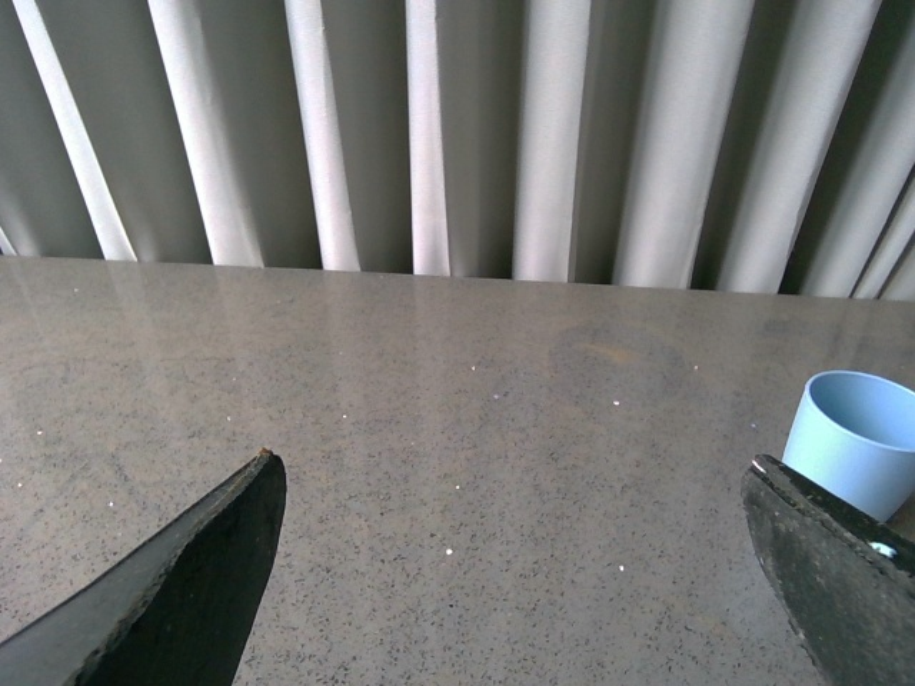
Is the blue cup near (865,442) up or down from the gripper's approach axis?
down

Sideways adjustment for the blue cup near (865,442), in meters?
right: 0.225 m

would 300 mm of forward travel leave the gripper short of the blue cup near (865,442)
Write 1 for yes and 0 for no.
0

